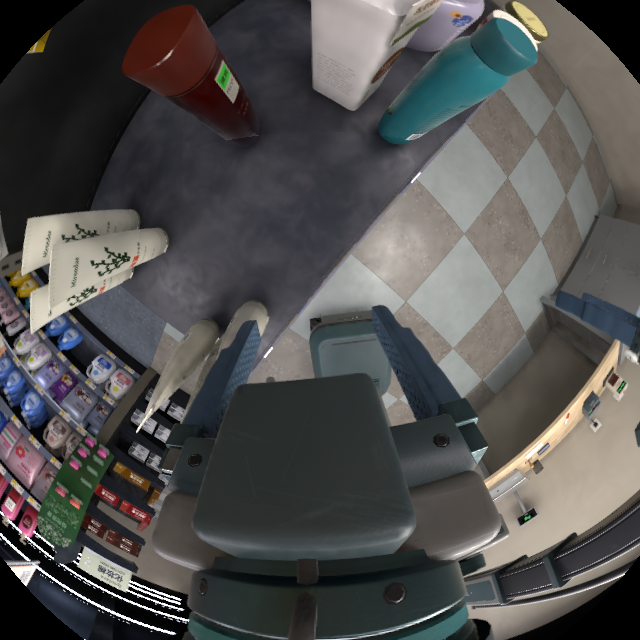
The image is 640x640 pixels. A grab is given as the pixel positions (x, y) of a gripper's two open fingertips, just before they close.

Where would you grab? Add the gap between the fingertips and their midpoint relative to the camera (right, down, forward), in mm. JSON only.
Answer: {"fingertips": [[135, 82], [231, 57]], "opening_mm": 68, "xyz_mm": [-82, -146, 64]}

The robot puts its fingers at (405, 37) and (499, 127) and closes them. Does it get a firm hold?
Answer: No

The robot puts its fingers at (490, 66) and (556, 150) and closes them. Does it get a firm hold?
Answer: No

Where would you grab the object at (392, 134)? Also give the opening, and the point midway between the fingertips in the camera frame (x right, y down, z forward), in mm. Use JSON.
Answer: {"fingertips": [[446, 27], [514, 97]], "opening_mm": 59, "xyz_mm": [96, -152, 54]}

